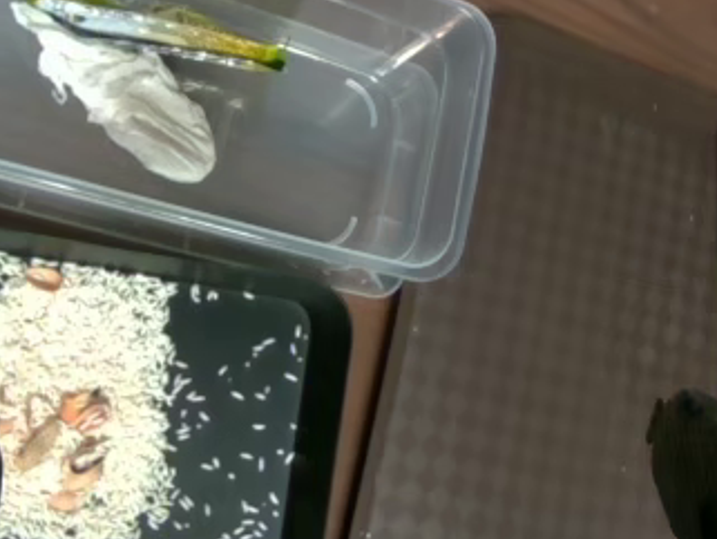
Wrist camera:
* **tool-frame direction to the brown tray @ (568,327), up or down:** down
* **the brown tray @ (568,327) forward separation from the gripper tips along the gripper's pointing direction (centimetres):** 28.5
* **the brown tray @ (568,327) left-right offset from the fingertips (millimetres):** 152 right
